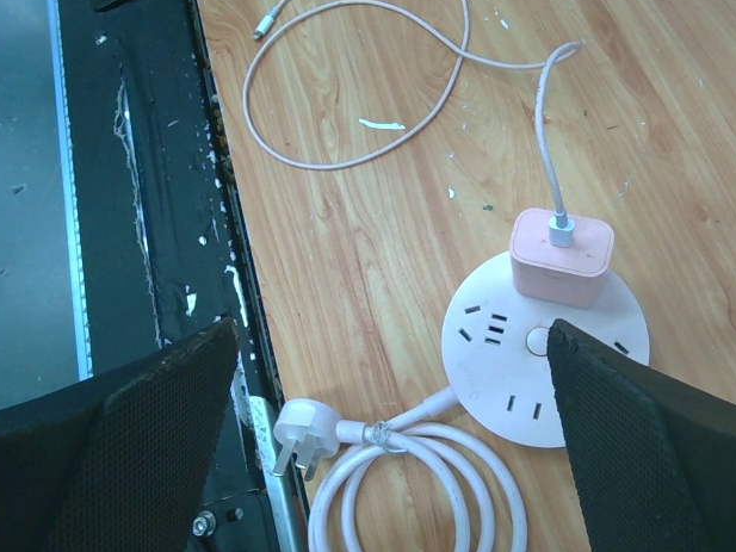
| fingertips to the plug at (562, 255) along approach axis | 6.3 cm |
| the round white socket distance from lens | 26.1 cm |
| left/right shift for the round white socket | Right 5.0 cm |
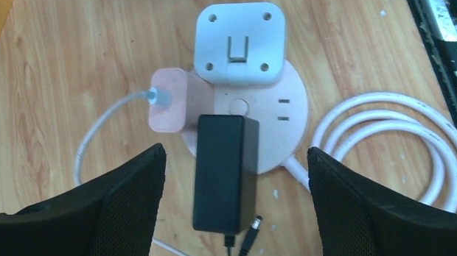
| fingertips to the pink charger along approach axis | 4.4 cm |
| the white plug at (240, 28) distance from lens | 22.5 cm |
| left/right shift for the pink charger | Left 4.1 cm |
